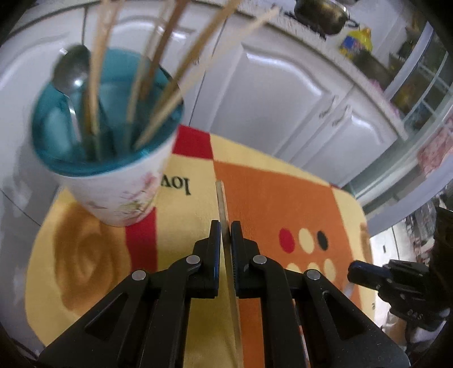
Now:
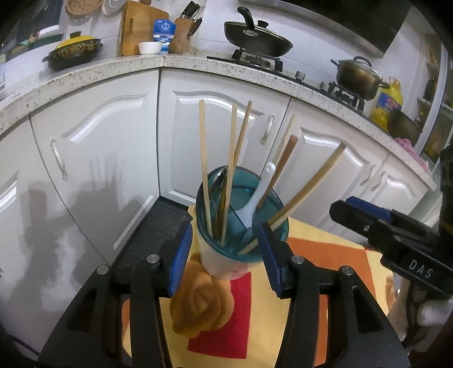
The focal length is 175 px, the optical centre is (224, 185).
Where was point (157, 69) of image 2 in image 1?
[82, 7]
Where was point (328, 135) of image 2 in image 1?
[277, 54]
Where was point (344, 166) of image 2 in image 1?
[299, 90]
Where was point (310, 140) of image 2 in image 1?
[255, 59]
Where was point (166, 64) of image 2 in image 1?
[92, 0]
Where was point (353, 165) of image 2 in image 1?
[310, 93]
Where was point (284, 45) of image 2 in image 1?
out of view
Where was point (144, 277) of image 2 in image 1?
on the gripper
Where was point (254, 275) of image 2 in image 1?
[161, 216]
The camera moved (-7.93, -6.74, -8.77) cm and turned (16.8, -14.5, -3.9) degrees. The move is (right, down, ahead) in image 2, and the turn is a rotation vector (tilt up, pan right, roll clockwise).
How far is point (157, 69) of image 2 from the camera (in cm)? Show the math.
Match in image 1: (82, 7)
Lens distortion: too large to triangulate
Estimated depth ≈ 46.7 cm
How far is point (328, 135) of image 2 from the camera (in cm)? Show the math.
Match in image 1: (277, 54)
Lens distortion: too large to triangulate
Estimated depth ≈ 48.4 cm
